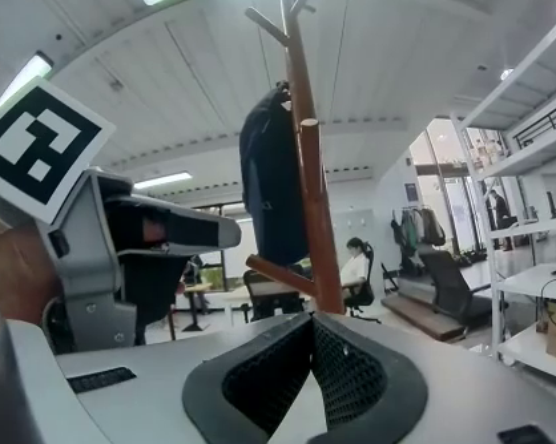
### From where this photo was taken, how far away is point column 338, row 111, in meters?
2.361

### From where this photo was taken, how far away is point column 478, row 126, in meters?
0.974

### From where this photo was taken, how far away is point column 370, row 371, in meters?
0.059

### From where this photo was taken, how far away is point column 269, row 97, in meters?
0.274

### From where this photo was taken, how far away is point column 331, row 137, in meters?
2.764

